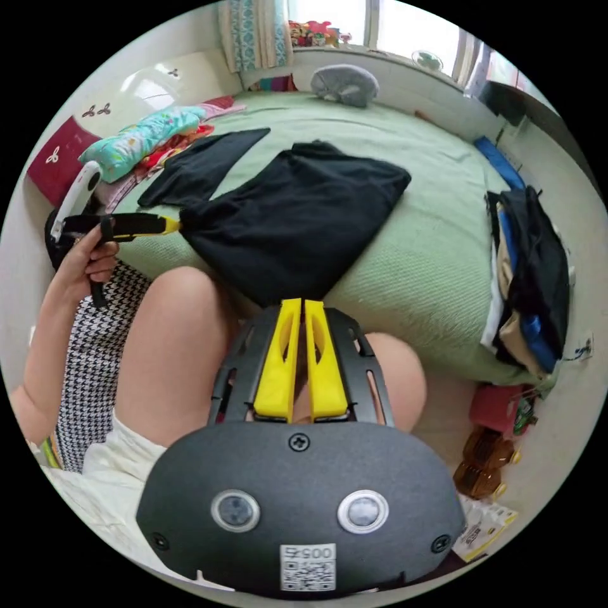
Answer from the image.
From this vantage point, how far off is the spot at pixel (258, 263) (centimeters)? about 24.7 cm
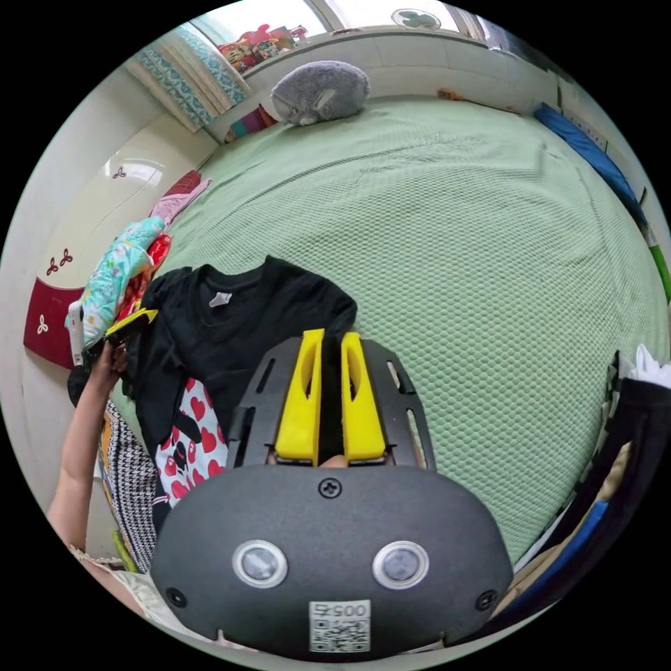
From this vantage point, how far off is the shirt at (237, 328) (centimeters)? about 24.6 cm
